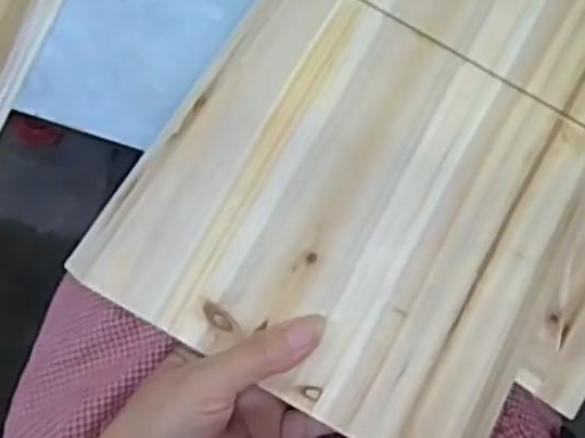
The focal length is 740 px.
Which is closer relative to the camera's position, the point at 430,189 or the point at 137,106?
the point at 430,189

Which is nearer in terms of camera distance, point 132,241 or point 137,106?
point 132,241

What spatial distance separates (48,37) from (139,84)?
0.058 meters

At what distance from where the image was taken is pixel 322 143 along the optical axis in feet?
1.286

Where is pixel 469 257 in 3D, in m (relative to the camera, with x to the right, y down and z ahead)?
(0.093, 0.020, 0.382)

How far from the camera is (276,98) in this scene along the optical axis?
39.4 cm

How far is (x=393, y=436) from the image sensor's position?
0.373 metres

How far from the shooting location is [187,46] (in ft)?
1.441

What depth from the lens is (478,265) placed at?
1.251 feet

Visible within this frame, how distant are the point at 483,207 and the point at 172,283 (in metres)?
0.165

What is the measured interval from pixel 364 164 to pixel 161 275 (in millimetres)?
118

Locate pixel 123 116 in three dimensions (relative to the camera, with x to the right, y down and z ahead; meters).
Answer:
(-0.095, -0.060, 0.440)

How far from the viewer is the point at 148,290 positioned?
0.390m

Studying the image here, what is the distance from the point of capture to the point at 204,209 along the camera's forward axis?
1.287 feet

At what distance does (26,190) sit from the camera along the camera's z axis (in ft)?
3.824

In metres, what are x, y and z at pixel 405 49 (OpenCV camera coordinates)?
(0.062, -0.093, 0.395)

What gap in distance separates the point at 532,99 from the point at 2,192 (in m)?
0.942

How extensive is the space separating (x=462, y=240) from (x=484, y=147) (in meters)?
0.051

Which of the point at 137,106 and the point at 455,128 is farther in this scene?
the point at 137,106

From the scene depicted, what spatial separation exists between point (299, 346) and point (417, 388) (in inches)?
2.54

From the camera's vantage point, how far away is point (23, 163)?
115.6 cm
